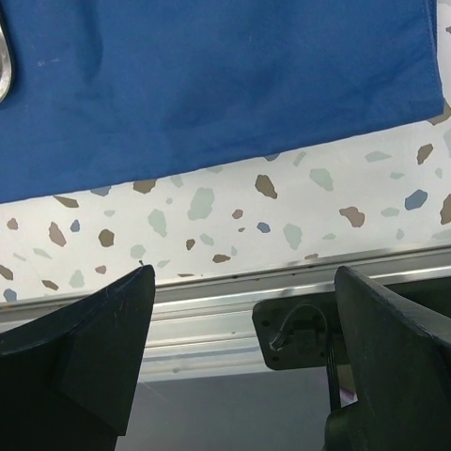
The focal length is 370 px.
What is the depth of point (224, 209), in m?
0.258
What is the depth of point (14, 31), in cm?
20.3
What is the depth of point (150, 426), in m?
0.387
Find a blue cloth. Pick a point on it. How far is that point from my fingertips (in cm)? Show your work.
Where the fingertips would meet: at (244, 275), depth ≈ 14.9 cm
Blue cloth: at (132, 89), depth ≈ 21.3 cm
Ahead = object depth - fingertip depth = 21.3 - 14.9 = 6.4 cm
Right of the fingertips ≈ -6.5 cm
Down from the fingertips ≈ -10.0 cm
Total distance = √(ahead² + right² + down²) = √(6.4² + (-6.5)² + (-10.0)²) = 13.5 cm
